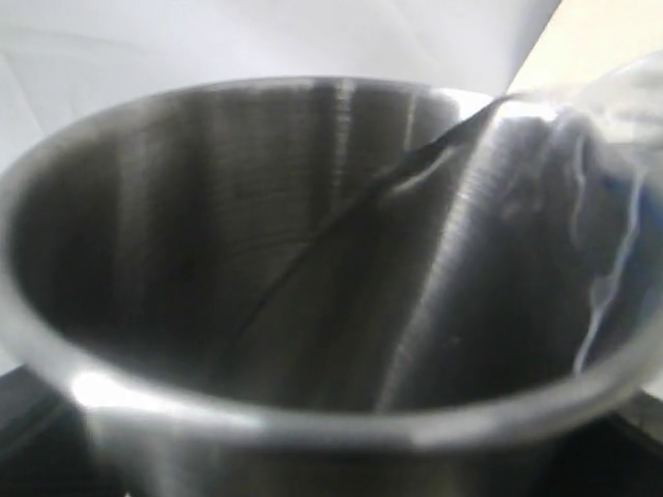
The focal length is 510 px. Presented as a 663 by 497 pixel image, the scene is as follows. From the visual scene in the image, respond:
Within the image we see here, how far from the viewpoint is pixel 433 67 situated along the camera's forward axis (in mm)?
401

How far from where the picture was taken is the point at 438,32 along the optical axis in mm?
399

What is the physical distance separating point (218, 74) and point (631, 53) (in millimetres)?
275

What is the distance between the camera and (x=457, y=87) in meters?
0.416

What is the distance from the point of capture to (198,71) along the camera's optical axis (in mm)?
314

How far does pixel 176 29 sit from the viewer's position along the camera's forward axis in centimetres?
30.5

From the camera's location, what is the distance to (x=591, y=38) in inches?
15.25

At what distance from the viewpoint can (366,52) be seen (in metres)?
0.370

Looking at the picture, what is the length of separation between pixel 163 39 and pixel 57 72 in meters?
0.061

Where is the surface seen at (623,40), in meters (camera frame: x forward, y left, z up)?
(0.362, -0.206, 0.130)

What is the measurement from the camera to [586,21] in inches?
15.97

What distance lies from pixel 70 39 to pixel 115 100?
0.037 m

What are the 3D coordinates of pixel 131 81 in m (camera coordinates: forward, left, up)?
(0.296, 0.114, 0.083)

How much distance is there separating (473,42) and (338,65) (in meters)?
0.130

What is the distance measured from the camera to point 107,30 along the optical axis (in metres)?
0.287

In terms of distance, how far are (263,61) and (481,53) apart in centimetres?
19.4

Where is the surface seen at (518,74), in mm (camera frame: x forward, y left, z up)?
(426, -157, 126)

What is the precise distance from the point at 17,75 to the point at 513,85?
0.351m
